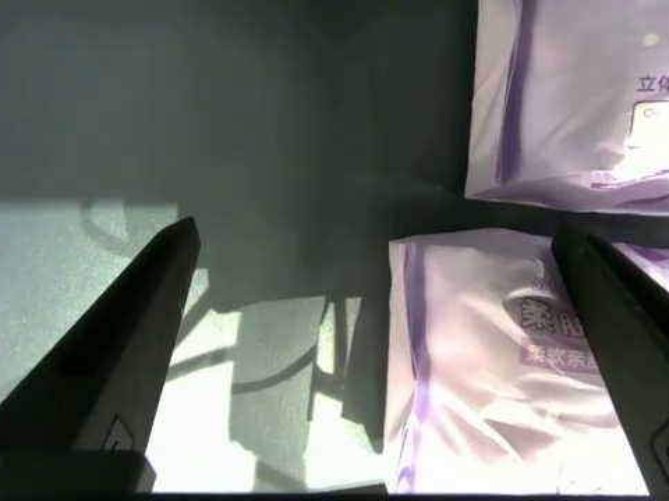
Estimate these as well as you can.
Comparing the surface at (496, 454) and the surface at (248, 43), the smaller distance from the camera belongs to the surface at (496, 454).
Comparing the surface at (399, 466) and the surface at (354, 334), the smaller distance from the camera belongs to the surface at (399, 466).
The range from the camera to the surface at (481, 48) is 18.1 centimetres.
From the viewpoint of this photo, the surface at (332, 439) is 19.3 centimetres away.
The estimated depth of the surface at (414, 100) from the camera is 19.4 centimetres.
